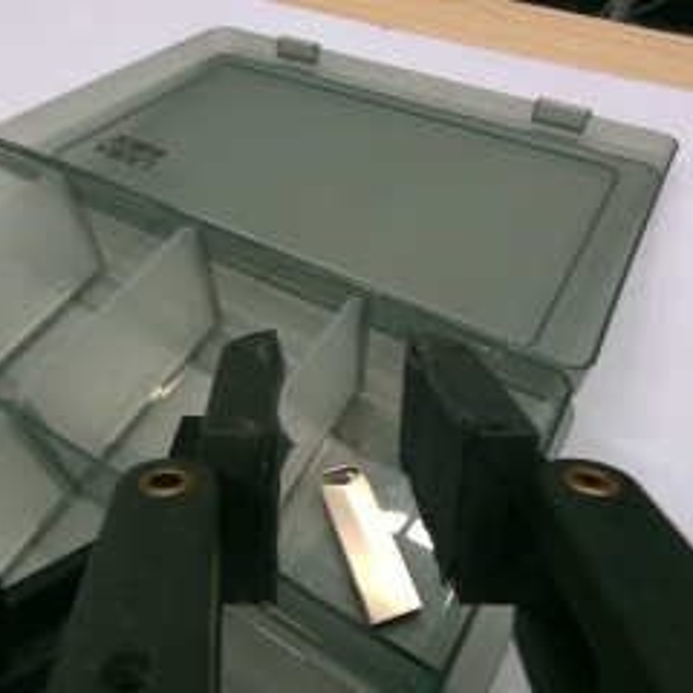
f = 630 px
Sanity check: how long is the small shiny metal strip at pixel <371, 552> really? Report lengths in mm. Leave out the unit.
36
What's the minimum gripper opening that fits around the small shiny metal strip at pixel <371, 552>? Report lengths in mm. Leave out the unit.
11
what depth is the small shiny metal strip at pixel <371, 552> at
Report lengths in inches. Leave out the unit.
5.7
